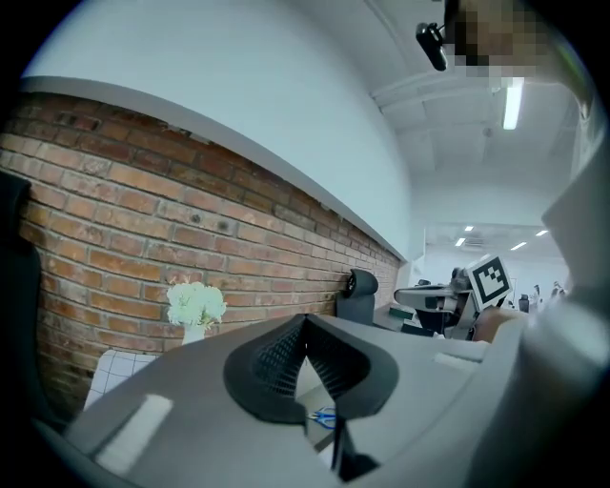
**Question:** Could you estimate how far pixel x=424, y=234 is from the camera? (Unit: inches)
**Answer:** The depth is 75.8 in.

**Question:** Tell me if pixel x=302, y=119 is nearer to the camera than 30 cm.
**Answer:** nope

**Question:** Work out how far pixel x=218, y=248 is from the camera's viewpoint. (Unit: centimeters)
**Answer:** Pixel x=218, y=248 sits about 40.7 cm away.

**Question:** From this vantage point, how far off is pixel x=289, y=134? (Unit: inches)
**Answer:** It's about 15.4 in away.

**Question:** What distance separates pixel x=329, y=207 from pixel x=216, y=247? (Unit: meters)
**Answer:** My estimate is 0.515 m.

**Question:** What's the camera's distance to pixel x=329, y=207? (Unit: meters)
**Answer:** Around 0.681 m.

